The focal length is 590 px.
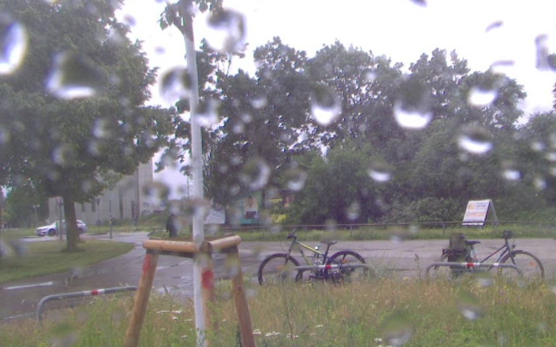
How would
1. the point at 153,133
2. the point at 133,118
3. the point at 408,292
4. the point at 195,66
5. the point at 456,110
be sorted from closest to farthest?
the point at 195,66
the point at 408,292
the point at 133,118
the point at 153,133
the point at 456,110

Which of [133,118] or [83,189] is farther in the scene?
[83,189]

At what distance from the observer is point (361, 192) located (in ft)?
140

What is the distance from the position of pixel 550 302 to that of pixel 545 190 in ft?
127

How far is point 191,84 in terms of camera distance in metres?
3.48

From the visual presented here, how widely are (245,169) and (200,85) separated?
46.5 metres

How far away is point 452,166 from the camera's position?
40546 millimetres

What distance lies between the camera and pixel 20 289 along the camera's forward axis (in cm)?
1275

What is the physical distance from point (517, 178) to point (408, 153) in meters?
11.0

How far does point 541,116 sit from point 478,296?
130 feet

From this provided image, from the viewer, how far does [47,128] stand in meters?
17.1

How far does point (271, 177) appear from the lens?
161 ft

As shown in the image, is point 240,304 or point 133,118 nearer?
point 240,304

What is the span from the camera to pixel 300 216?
4071cm

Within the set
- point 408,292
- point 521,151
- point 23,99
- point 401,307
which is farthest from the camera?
point 521,151

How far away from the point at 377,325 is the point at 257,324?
1.28 m

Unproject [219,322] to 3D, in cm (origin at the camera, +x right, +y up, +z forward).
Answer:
(-60, -151, 623)

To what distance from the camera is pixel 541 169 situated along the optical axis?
42.9 meters

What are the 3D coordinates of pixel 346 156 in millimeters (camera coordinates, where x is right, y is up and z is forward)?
(4799, 1113, 40479)

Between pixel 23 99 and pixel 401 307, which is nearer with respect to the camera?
pixel 401 307

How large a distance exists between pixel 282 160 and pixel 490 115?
17644 millimetres

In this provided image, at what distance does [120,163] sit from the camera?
27037mm

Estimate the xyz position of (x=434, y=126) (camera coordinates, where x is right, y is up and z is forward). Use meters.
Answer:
(12.26, 3.58, 45.25)
